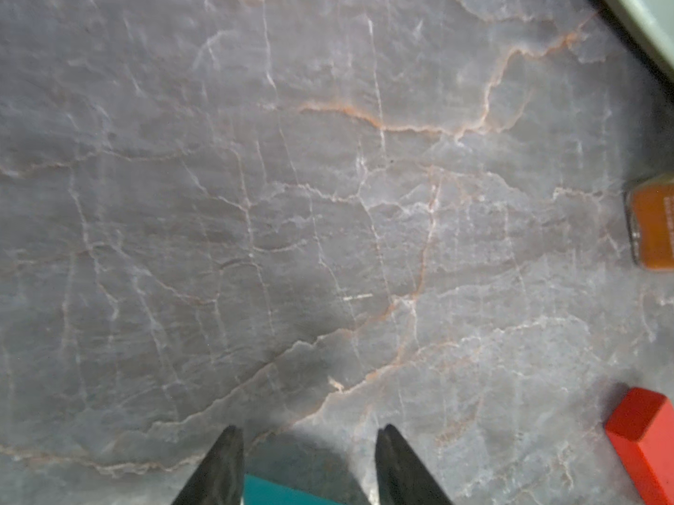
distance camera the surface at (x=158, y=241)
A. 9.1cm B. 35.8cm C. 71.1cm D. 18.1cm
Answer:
A.
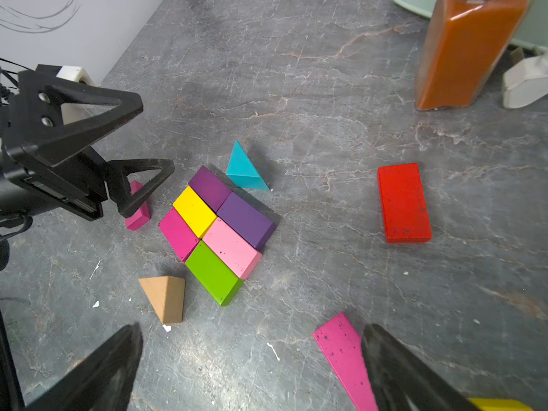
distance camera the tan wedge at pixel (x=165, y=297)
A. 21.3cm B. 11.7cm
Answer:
A.
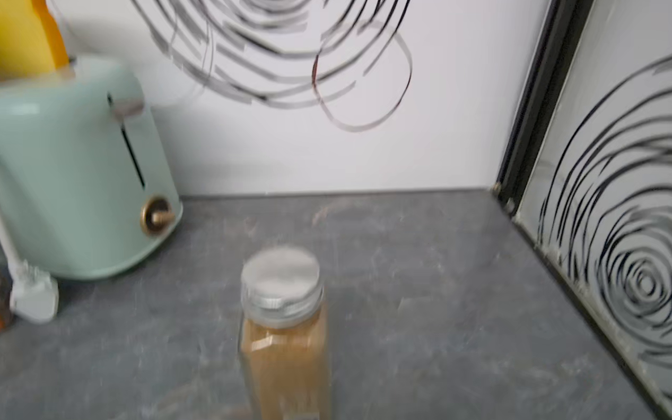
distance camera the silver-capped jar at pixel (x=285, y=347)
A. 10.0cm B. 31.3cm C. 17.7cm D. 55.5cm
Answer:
C.
